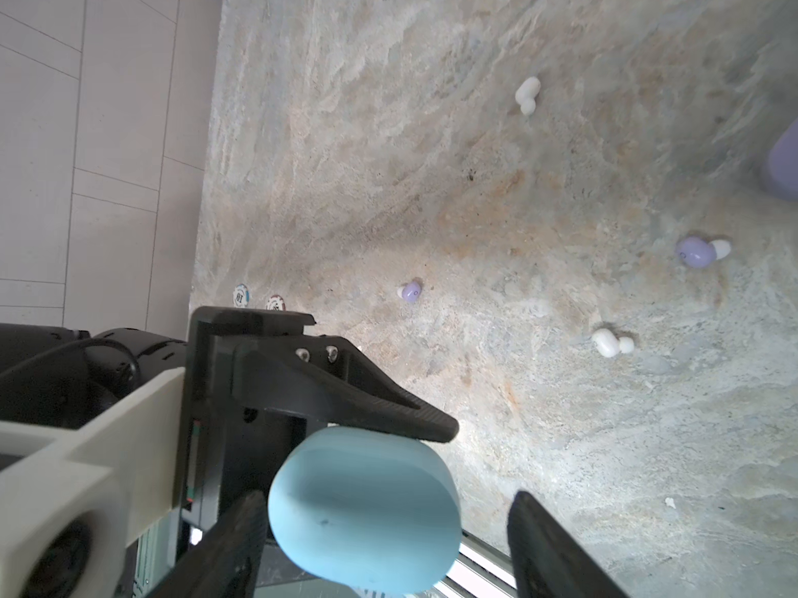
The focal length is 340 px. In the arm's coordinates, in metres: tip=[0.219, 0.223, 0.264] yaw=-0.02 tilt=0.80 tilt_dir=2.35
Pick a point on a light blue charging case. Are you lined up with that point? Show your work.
Light blue charging case: at (363, 511)
Spot straight below the gripper: (397, 497)
Offset right in the image ~ -0.009 m
Offset up in the image ~ -0.005 m
Image right, in the arm's axes = (cos(yaw), sin(yaw)) = (cos(-0.02), sin(-0.02)) = (1.000, -0.020)
Image up, in the arm's axes = (-sin(yaw), cos(yaw)) = (0.020, 1.000)
Move = offset right * image right + offset up * image up = -0.009 * (1.000, -0.020) + (-0.005) * (0.020, 1.000) = (-0.009, -0.005) m
New position = tip + move = (0.219, 0.223) + (-0.009, -0.005) = (0.210, 0.218) m
Distance to move = sqrt((-0.009)**2 + (-0.005)**2) = 0.010 m
Lined up (within 0.02 m)? 0.010 < 0.02, so yes
